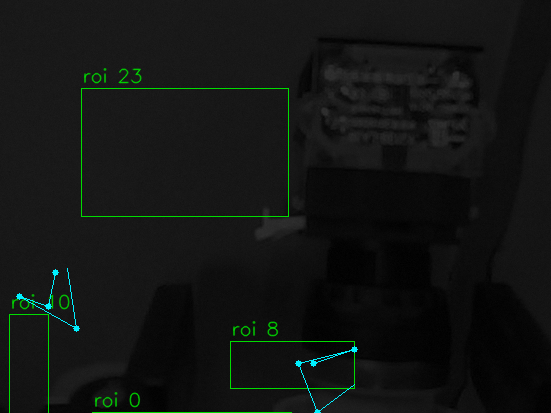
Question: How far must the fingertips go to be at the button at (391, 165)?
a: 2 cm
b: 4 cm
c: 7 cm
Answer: b: 4 cm

